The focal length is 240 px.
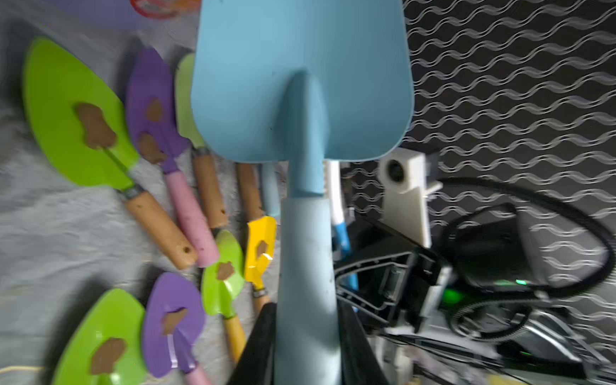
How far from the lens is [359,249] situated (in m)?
0.214

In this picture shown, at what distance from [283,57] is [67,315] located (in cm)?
24.5

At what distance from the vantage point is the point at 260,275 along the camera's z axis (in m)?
0.380

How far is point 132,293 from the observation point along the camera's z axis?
229mm

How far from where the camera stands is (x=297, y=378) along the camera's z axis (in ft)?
0.229

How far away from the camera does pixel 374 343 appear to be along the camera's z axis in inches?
43.61

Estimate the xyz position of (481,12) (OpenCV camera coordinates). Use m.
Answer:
(0.451, -0.437, 0.594)

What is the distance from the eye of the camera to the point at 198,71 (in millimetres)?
94

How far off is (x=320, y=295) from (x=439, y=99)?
2.482 ft

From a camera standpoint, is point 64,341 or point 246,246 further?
point 246,246

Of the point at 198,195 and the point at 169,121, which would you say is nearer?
the point at 169,121

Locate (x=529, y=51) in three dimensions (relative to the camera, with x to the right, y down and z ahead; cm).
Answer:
(54.2, -32.4, 56.1)

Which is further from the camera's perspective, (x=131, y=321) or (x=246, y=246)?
(x=246, y=246)

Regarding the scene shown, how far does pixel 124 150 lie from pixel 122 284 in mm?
115

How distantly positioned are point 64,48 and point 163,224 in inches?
5.92

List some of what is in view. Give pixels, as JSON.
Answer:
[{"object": "blue blade", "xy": [300, 76]}]

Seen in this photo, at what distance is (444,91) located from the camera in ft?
2.171

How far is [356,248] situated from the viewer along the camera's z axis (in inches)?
8.41
